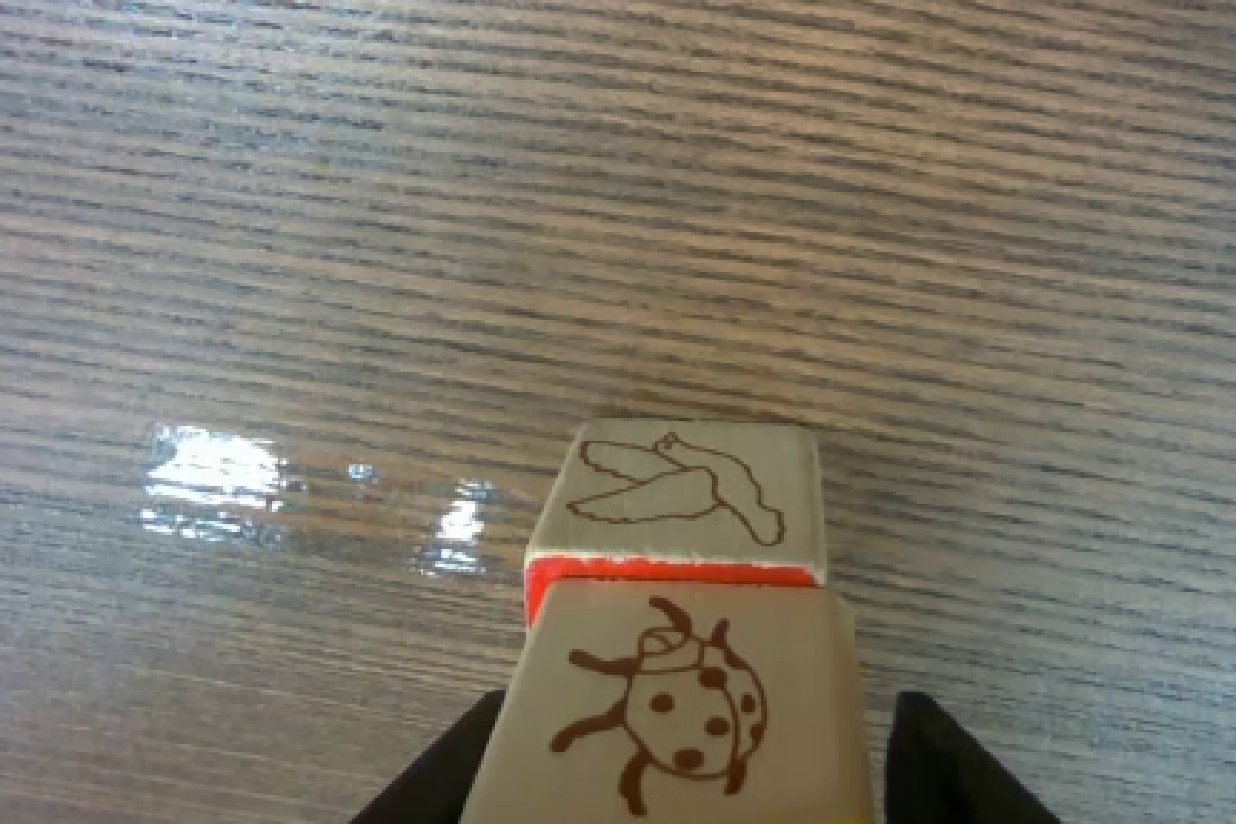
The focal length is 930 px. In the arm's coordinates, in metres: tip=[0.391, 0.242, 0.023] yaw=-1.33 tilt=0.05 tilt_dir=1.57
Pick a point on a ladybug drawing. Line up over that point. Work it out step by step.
Ladybug drawing: pixel (690, 710)
Going straight down, the gripper lands at: (722, 556)
Error right in the picture ≈ -0.001 m
Error up in the picture ≈ 0.015 m (measured parallel to the ground, though from here the point appears below the landing spot)
Picture right, in the arm's axes = (cos(yaw), sin(yaw)) = (cos(-1.33), sin(-1.33)) = (0.238, -0.971)
Picture up, in the arm's axes = (-sin(yaw), cos(yaw)) = (0.971, 0.238)
Move = error right × picture right + error up × picture up = -0.001 × (0.238, -0.971) + 0.015 × (0.971, 0.238) = (0.014, 0.005) m
New position = tip + move = (0.391, 0.242) + (0.014, 0.005) = (0.405, 0.247) m
Distance to move = √(0.014² + 0.005²) = 0.015 m
Lined up before moving (within 0.02 m)? 0.015 < 0.02, so yes
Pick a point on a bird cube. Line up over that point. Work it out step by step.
Bird cube: pixel (682, 502)
Going straight down, the gripper lands at: (722, 556)
Error right in the picture ≈ -0.003 m
Error up in the picture ≈ 0.019 m
Picture right, in the arm's axes = (cos(yaw), sin(yaw)) = (cos(-1.33), sin(-1.33)) = (0.238, -0.971)
Picture up, in the arm's axes = (-sin(yaw), cos(yaw)) = (0.971, 0.238)
Move = error right × picture right + error up × picture up = -0.003 × (0.238, -0.971) + 0.019 × (0.971, 0.238) = (0.018, 0.007) m
New position = tip + move = (0.391, 0.242) + (0.018, 0.007) = (0.409, 0.249) m
Distance to move = √(0.018² + 0.007²) = 0.019 m
Lined up before moving (within 0.02 m)? 0.019 < 0.02, so yes
